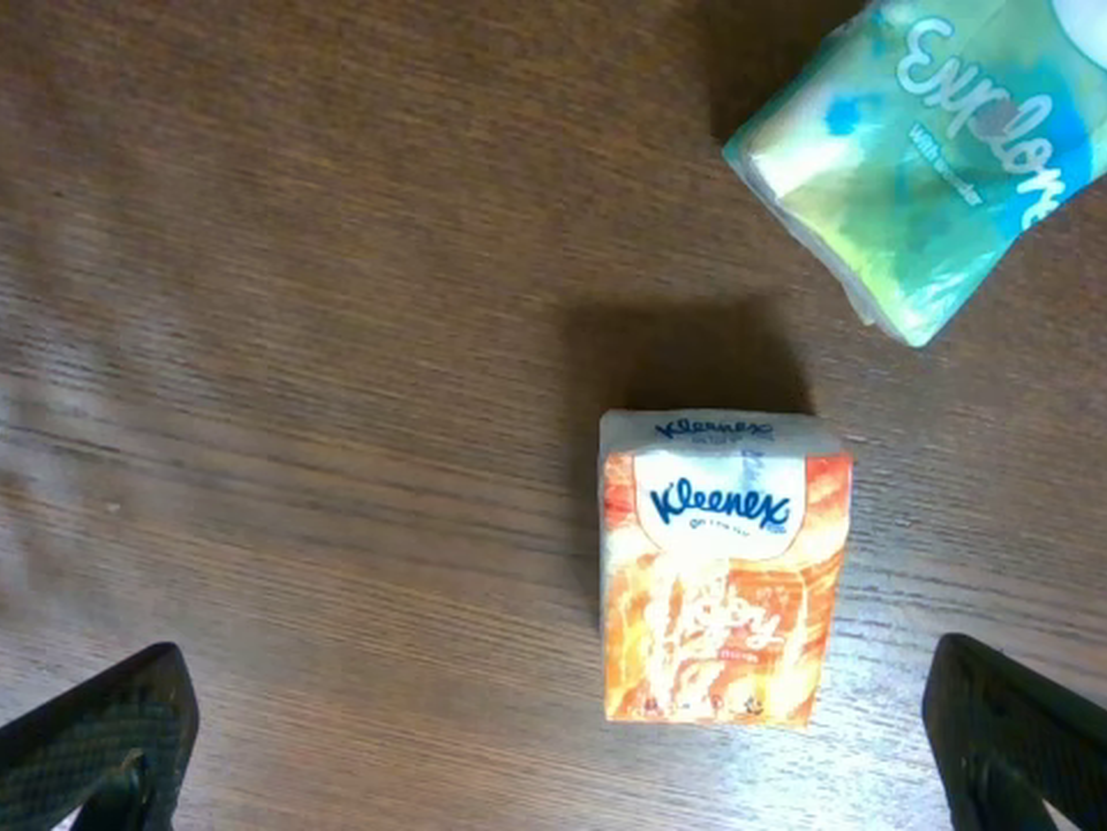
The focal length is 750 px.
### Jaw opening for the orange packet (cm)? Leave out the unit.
5.0

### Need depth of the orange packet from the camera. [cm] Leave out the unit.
15.5

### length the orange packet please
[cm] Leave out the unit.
7.4

